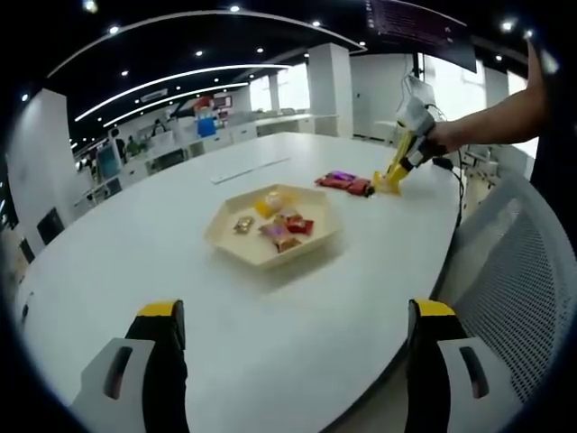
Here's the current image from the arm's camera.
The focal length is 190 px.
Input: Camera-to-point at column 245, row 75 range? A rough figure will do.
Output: That's 4807 millimetres.
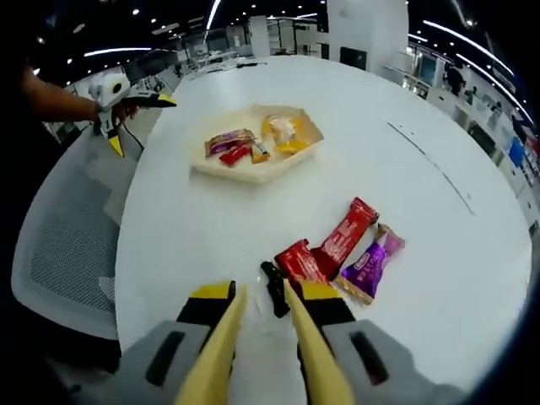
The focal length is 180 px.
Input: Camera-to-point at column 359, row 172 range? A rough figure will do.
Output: That's 231 millimetres.
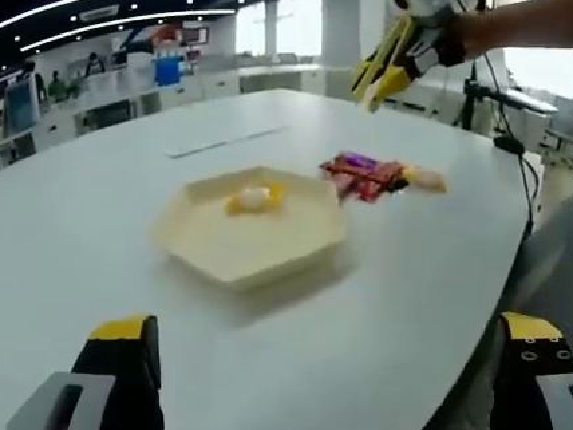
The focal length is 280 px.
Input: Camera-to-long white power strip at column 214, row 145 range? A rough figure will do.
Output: That's 595 millimetres.
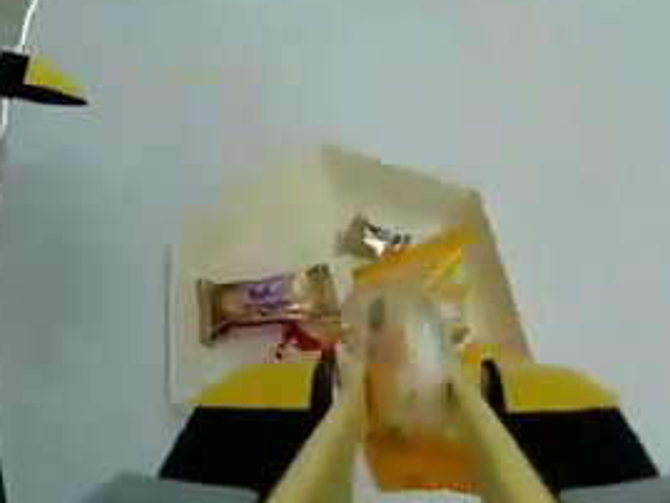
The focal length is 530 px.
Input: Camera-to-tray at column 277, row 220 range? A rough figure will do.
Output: That's 361 millimetres.
